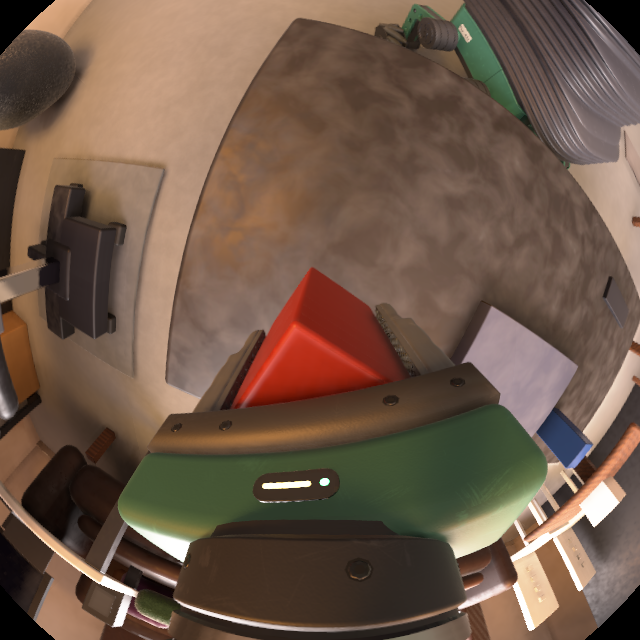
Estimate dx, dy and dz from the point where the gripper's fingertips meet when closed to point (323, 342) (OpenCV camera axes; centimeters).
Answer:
(0.0, -0.2, -10.8)

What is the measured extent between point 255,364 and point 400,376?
6.6 cm

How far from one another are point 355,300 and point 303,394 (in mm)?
113

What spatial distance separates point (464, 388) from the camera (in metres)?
0.060

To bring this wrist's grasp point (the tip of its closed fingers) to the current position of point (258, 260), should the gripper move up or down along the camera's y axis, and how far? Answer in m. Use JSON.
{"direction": "up", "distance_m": 0.072}

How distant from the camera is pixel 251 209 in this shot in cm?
23.6

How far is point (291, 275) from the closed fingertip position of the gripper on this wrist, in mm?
97

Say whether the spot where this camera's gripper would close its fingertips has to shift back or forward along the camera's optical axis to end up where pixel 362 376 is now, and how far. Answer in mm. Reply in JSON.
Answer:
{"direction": "back", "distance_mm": 104}

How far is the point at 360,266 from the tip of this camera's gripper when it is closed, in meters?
0.104

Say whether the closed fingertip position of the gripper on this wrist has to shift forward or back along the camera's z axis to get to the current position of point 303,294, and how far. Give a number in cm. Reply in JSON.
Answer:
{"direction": "back", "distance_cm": 7.6}

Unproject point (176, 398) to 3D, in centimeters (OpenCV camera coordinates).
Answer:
(-55.4, 30.3, 82.4)

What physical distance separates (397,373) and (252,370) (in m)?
0.064

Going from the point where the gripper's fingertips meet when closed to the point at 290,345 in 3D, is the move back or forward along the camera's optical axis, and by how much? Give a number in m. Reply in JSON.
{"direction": "back", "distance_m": 0.107}

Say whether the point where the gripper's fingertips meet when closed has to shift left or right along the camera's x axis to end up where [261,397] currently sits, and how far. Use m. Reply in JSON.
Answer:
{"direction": "left", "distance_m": 0.022}

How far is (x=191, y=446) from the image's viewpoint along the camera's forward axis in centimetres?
6.2

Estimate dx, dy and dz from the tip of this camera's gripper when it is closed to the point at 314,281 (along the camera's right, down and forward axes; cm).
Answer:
(-0.5, -3.2, -3.8)

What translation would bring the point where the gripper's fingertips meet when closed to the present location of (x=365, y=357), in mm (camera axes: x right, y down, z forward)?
(15, 5, -98)

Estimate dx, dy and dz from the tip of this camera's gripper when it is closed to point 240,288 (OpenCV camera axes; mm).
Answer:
(-88, -43, 78)

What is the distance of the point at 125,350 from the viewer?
0.740 metres

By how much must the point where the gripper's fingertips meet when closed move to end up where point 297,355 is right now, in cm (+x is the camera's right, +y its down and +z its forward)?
(-0.9, 0.3, -10.6)
